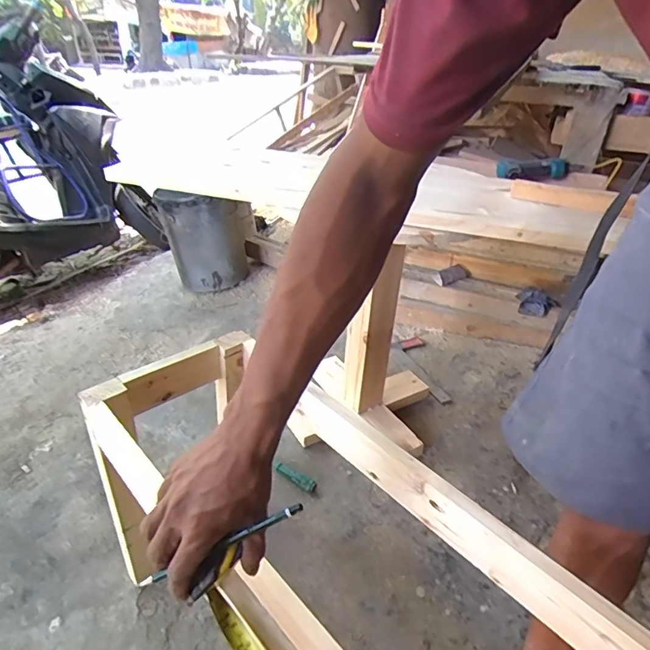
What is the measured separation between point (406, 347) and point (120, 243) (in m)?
1.776

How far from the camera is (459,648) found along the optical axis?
0.797m

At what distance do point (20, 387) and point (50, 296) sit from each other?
31.19 inches

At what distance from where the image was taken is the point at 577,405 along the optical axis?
50.5 cm

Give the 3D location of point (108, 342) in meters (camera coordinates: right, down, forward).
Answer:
(-0.743, 0.060, 1.613)

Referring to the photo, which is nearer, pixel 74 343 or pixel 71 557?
pixel 71 557

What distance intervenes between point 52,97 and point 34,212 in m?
0.536

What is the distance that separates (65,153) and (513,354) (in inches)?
84.50

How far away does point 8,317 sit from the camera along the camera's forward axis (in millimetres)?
1888

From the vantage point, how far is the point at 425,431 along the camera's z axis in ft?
3.985

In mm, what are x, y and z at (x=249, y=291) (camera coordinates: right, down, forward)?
(-297, -130, 1842)

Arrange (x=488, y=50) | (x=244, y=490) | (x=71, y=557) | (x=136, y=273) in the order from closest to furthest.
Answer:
(x=488, y=50), (x=244, y=490), (x=71, y=557), (x=136, y=273)

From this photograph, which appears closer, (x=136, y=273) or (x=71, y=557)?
(x=71, y=557)

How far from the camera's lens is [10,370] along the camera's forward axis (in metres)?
1.541

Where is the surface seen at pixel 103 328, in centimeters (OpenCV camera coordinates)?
(-80.4, 1.4, 170.8)

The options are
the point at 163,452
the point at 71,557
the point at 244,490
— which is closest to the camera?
the point at 244,490

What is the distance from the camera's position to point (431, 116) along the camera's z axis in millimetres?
288

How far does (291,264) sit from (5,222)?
1.925 metres

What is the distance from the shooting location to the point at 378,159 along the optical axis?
33.0cm

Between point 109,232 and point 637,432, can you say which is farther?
point 109,232

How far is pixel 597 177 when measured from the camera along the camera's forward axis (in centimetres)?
153.7

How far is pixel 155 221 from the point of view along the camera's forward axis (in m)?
2.697

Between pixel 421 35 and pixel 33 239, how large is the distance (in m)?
2.124
